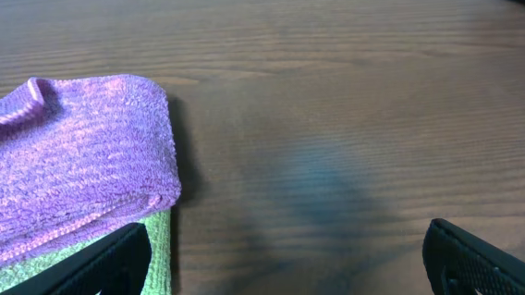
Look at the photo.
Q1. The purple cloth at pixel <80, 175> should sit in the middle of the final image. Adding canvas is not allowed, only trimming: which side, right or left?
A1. right

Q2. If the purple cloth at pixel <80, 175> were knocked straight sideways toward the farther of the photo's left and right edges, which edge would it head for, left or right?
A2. right

